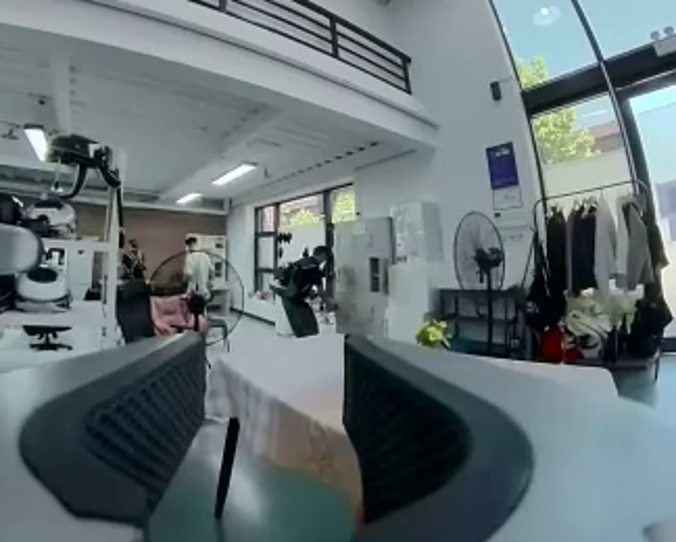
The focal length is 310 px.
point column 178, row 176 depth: 5.0 m.
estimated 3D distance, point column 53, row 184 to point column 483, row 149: 3.8 m.
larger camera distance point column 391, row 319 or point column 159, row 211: Point column 159, row 211.
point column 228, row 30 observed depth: 1.6 m.
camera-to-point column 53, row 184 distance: 1.2 m.
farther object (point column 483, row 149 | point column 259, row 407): Point column 483, row 149.
